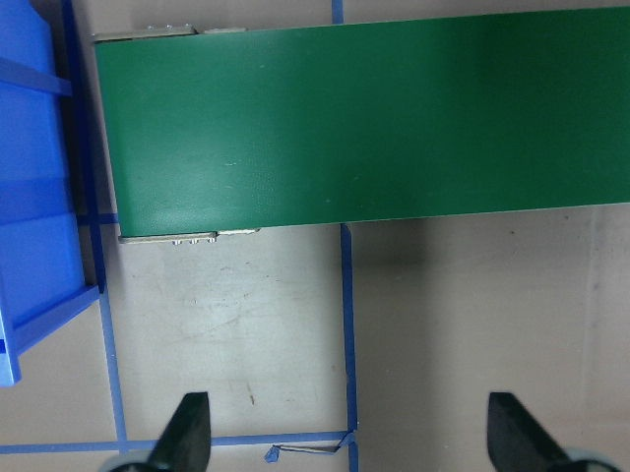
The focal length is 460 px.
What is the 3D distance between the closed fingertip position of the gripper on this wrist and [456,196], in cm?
24.2

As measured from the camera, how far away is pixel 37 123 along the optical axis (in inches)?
14.72

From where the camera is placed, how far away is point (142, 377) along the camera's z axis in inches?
18.18

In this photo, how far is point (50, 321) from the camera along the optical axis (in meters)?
0.362

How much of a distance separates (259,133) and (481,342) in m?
0.300

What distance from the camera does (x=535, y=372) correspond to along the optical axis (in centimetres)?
46.4

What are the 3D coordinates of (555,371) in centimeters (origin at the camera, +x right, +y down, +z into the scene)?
(24.3, 13.6, 46.4)

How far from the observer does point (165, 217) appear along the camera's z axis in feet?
1.191

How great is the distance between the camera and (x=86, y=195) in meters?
0.430

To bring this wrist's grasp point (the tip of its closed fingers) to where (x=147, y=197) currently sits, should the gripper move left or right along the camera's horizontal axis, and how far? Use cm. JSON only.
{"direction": "left", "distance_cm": 14.7}

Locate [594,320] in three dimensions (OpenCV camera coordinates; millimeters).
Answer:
(277, 82, 456)

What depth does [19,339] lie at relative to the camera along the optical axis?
324mm

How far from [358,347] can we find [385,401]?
65 millimetres

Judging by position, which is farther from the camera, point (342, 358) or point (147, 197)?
point (342, 358)

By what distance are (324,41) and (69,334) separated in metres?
0.368

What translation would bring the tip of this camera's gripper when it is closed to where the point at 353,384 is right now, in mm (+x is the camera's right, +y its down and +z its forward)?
(24, 92, 304)

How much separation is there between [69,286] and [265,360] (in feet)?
0.639

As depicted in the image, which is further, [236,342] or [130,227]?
[236,342]

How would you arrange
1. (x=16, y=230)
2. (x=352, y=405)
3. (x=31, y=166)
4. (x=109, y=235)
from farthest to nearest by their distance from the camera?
(x=352, y=405) → (x=109, y=235) → (x=31, y=166) → (x=16, y=230)

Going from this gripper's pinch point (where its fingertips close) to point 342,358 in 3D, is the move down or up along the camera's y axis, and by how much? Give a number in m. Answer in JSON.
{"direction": "down", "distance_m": 0.064}

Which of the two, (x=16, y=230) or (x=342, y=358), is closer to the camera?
(x=16, y=230)

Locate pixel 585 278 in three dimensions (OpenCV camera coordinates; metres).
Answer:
(0.263, 0.040, 0.449)

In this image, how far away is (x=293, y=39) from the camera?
34.3 cm

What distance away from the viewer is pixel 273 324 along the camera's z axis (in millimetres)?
454

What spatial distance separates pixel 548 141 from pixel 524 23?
3.58 inches

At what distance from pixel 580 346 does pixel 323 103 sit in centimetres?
35.4

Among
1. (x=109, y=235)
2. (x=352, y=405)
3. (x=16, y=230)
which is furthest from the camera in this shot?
(x=352, y=405)
